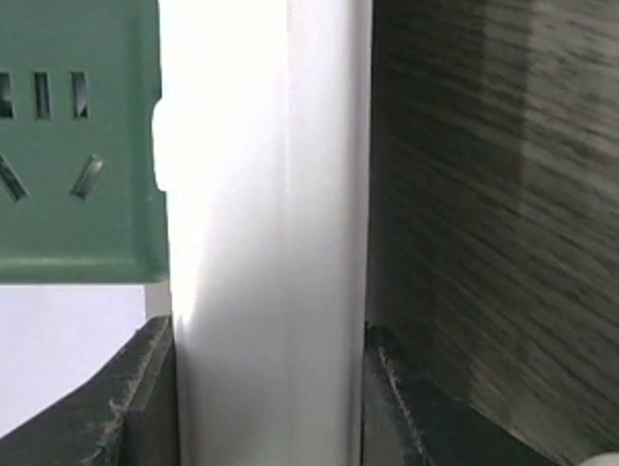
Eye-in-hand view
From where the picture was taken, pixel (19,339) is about 0.535m away.
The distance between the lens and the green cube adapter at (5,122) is 0.140m.
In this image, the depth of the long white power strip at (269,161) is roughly 0.112m.
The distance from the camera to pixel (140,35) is 0.138m.
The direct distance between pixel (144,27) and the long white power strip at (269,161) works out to 0.042m.
